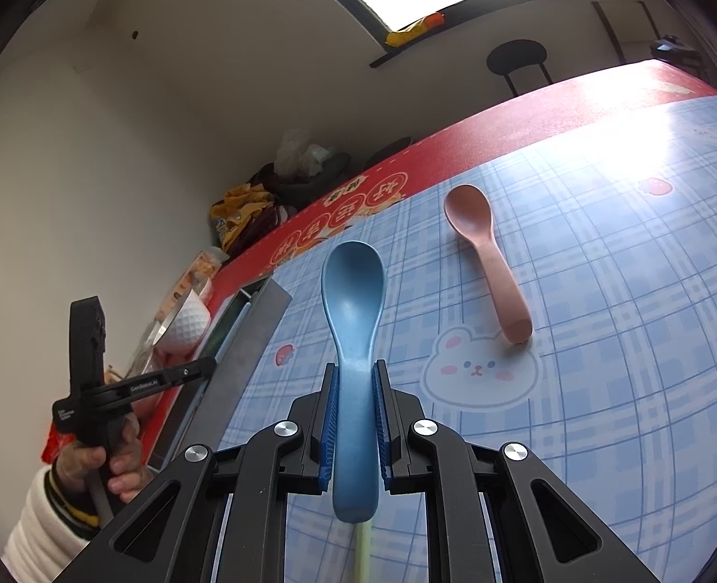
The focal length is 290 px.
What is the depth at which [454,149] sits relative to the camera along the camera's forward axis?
342 millimetres

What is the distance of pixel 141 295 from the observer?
75.0 centimetres

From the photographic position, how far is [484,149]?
291 mm

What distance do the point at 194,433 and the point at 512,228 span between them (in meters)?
0.320

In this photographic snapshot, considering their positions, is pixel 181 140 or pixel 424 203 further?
pixel 181 140

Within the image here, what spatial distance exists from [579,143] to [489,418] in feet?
0.846

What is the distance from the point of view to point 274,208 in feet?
3.057

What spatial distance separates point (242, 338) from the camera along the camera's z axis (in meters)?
0.279

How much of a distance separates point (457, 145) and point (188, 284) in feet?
2.600

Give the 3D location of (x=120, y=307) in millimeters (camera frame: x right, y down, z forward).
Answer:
(-739, 39, 678)

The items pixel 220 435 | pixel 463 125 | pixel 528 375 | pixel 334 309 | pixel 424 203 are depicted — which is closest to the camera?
pixel 528 375

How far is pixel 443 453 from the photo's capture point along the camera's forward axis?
66 mm

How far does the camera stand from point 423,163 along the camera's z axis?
0.372 m

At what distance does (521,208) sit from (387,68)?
1.049 m

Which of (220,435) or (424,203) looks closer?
(220,435)

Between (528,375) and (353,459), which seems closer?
(353,459)

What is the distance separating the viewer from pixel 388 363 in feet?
0.597

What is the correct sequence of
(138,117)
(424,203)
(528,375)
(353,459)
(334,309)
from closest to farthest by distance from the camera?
1. (353,459)
2. (528,375)
3. (334,309)
4. (424,203)
5. (138,117)

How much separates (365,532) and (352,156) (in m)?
1.280

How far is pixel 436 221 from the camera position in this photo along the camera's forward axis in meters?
0.255

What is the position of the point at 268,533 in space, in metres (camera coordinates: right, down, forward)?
(-0.018, 0.049, 0.042)

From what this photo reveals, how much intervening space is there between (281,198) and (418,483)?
1071mm

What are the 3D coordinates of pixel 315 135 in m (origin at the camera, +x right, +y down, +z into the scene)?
(-0.185, -0.684, 1.139)
